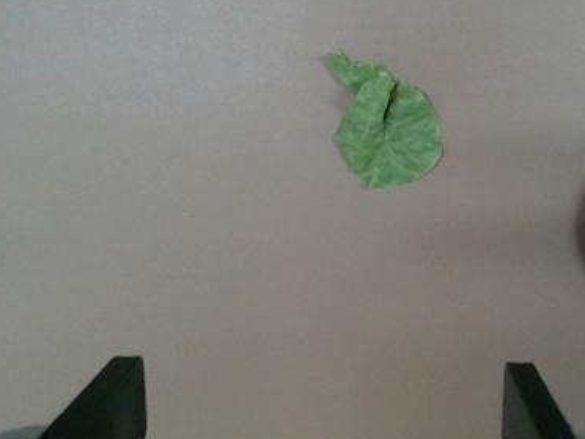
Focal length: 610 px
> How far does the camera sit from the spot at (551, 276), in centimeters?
Around 61.3 centimeters.
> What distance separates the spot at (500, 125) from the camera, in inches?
Around 23.0 inches.
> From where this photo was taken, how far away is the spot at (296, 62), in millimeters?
Around 596 millimeters.
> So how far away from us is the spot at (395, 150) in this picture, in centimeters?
Around 59.8 centimeters.
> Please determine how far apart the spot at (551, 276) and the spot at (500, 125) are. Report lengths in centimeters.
Around 16.7 centimeters.
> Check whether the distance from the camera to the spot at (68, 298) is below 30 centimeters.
No.
